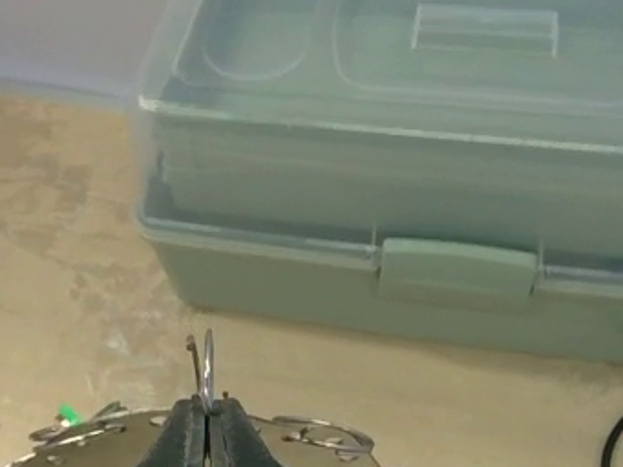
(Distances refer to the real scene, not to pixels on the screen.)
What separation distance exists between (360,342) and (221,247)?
0.141 meters

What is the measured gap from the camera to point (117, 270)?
0.637 metres

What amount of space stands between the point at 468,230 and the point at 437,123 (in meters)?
0.077

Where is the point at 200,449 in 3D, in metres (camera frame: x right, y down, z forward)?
(-0.016, 0.031, 0.110)

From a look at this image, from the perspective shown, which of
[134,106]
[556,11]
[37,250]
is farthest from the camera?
[37,250]

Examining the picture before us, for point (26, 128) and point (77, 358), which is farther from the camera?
point (26, 128)

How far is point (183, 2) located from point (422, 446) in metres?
0.337

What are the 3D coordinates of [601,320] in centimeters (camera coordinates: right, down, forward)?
(18.1, 5.5, 52.3)

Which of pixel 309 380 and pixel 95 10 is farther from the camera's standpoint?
pixel 95 10

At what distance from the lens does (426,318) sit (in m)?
0.559

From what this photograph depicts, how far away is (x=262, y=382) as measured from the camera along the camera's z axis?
0.574 metres

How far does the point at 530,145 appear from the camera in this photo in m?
0.442

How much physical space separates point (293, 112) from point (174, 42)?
0.313 ft

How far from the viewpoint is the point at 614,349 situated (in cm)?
55.9

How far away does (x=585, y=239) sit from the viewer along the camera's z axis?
1.585ft

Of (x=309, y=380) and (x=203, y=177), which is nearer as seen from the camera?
(x=203, y=177)

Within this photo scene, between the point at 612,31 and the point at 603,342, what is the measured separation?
0.202 metres

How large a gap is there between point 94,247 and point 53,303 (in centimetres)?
6.1

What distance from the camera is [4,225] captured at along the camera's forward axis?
26.35 inches

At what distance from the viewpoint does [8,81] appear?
788mm

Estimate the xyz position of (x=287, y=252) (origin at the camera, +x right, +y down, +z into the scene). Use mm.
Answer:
(-17, 12, 511)

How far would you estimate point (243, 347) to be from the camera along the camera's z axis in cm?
59.2

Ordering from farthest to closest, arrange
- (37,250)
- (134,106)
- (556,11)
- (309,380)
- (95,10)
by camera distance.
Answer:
(95,10), (37,250), (309,380), (556,11), (134,106)
